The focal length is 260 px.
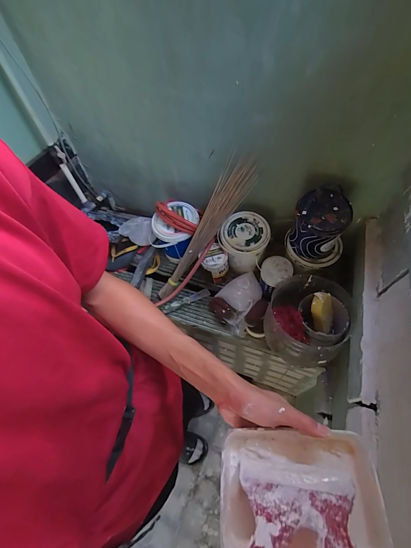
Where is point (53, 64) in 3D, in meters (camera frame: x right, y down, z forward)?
(-0.441, -0.612, 0.741)

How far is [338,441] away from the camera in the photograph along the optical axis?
325 mm

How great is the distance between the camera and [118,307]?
0.38 metres

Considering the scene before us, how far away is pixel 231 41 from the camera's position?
0.57 m

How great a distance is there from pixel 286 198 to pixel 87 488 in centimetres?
88.3

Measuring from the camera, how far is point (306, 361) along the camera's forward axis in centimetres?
75.4

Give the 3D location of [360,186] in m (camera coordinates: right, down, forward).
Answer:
(0.469, -0.269, 0.763)

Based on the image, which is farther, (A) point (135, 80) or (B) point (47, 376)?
(A) point (135, 80)

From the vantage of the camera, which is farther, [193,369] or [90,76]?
[90,76]

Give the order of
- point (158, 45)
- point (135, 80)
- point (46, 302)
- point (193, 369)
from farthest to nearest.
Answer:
point (135, 80) > point (158, 45) > point (193, 369) > point (46, 302)

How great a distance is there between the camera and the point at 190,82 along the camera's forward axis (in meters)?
0.69

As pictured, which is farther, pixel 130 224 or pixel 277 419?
pixel 130 224

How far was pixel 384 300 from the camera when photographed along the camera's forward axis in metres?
0.66

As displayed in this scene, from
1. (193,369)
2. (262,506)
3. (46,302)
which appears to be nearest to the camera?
(46,302)

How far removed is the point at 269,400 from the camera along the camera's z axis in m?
0.32

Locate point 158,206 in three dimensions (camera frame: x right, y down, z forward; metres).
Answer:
(-0.168, -0.247, 0.939)

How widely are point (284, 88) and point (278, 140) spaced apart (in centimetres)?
15.1

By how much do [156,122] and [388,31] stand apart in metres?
0.62

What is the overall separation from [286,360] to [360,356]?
0.23 m

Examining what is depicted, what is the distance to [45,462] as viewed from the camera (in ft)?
0.75

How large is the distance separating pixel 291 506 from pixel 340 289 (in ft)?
2.07

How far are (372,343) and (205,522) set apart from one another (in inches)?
39.98

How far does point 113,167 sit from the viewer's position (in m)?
1.04
